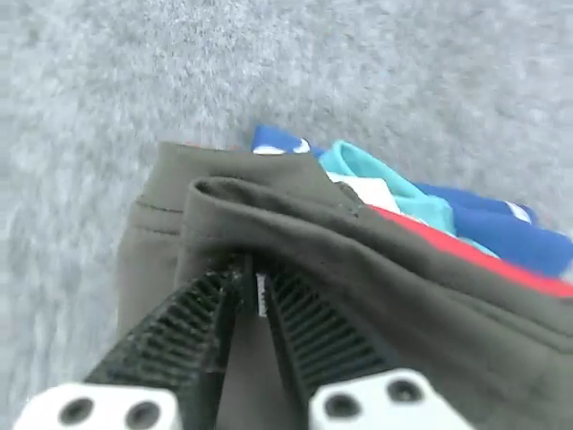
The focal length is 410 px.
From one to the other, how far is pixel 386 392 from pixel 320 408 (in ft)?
0.044

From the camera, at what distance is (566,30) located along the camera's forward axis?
229 millimetres

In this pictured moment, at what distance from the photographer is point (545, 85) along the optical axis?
231 mm

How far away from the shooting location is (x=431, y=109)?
21.2 cm

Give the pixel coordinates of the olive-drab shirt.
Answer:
(376, 277)

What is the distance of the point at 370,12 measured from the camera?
19.4cm

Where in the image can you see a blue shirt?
(500, 230)

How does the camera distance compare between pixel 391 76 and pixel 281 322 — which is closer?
pixel 281 322

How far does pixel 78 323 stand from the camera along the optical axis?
0.176 metres

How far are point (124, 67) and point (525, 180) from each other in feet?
0.725

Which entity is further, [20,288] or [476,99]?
[476,99]

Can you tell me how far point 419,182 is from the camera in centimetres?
21.6

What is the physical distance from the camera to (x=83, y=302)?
0.574ft

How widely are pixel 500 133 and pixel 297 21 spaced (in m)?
0.129

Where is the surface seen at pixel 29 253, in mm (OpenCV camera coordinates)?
(-102, 18, 166)

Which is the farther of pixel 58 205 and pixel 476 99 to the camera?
pixel 476 99

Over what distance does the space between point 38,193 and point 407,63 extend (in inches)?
7.02

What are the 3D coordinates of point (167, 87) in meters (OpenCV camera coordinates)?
(-0.048, -0.052, 0.172)

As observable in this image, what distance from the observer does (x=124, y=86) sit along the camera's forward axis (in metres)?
0.167

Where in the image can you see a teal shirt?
[435,210]

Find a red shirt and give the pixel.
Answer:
[500, 262]
